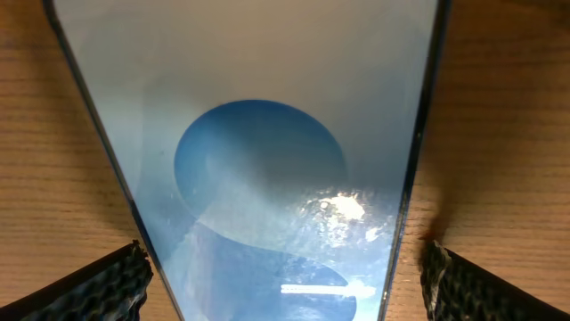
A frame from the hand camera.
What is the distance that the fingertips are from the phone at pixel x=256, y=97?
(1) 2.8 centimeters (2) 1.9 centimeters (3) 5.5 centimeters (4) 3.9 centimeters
3

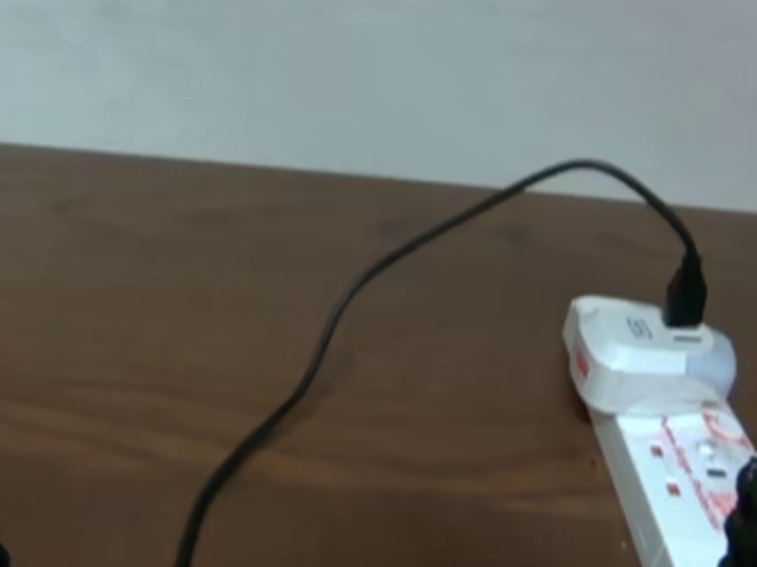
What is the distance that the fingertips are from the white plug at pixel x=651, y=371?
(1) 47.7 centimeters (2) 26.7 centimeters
2

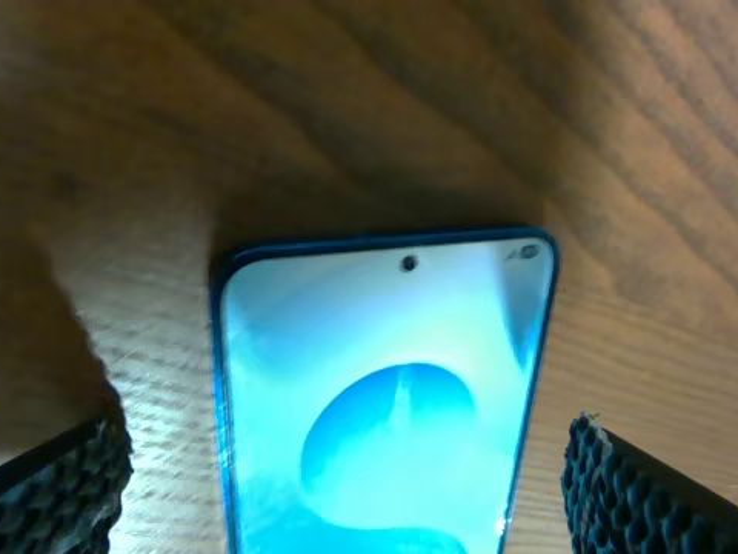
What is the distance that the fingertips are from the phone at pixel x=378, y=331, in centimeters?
2.4 centimeters

